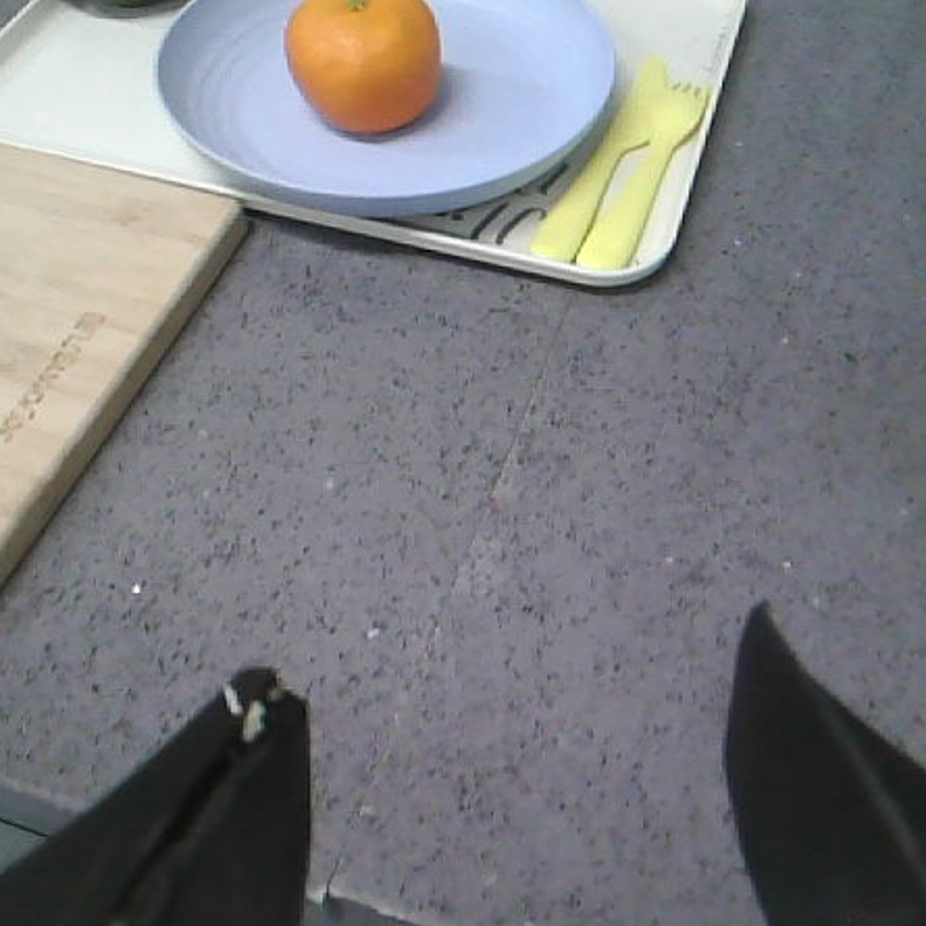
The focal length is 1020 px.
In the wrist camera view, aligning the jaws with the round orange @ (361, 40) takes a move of 65 mm to the left and 83 mm up.
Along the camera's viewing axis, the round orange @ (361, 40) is 464 mm out.
